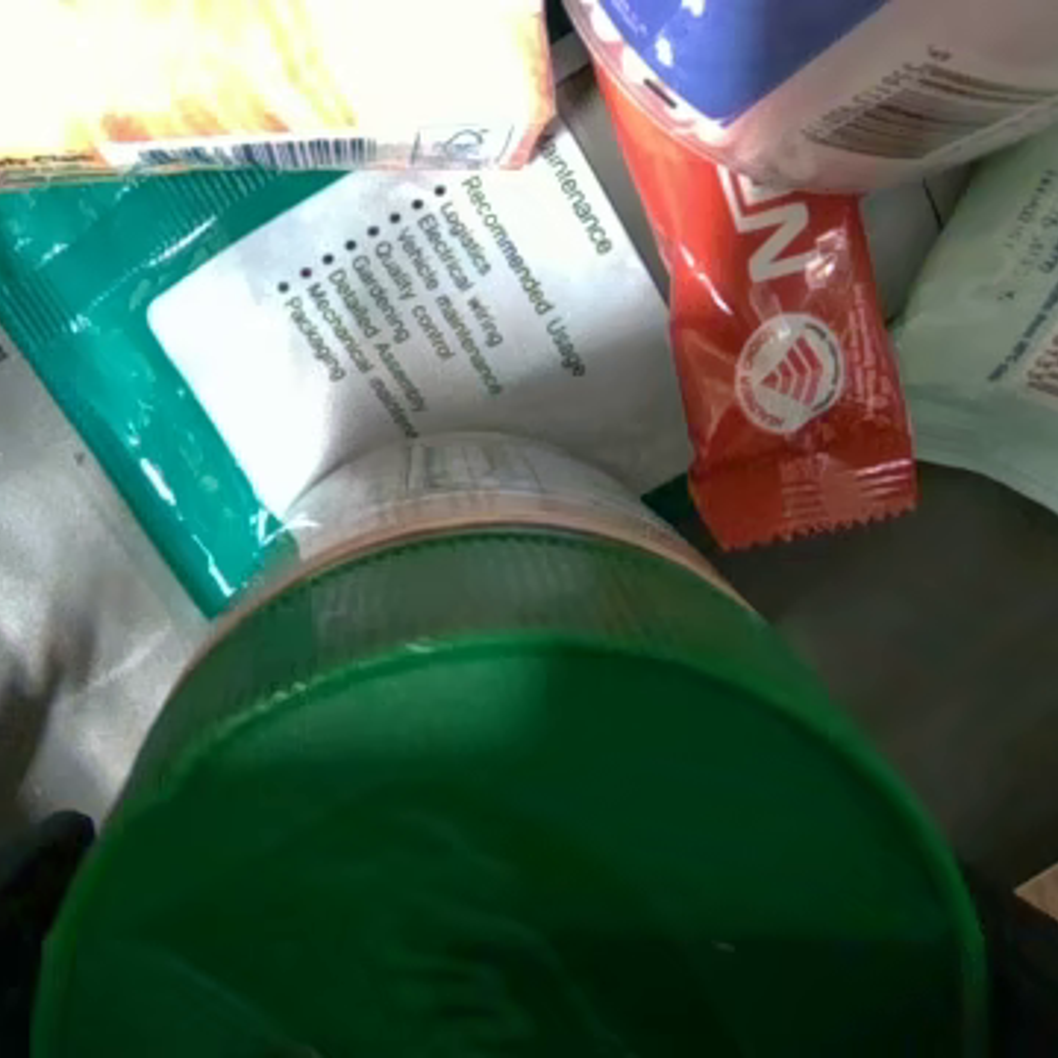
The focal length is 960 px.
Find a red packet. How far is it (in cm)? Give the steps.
Location: (777, 318)
Edges: (670, 314), (868, 271)
Apparent size = sqrt((868 - 670)^2 + (314 - 271)^2) = 203 px
Actual size: about 2.5 cm
Depth = focal length * actual size / apparent size = 960 * 2.5 / 203 = 11.8 cm
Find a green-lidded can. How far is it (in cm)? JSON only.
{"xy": [515, 824], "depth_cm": 6.3}
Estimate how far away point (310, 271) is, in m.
0.127
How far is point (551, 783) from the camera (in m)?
0.062
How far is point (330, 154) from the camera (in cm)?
10.8
